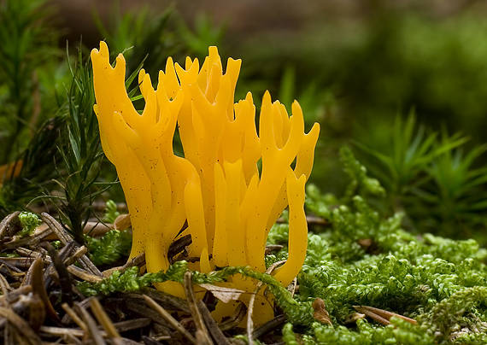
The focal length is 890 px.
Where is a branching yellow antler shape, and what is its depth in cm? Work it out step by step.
Location: (204, 167)
Endpoints: (102, 42), (296, 272)
Apparent size = √((296 - 102)² + (272 - 42)²) = 301 px
Physical size ≈ 6.0 cm
Depth = focal length · physical size / apparent size = 890 · 6.0 / 301 = 17.7 cm
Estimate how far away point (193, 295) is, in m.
0.171
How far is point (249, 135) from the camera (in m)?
0.177
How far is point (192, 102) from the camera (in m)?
0.176
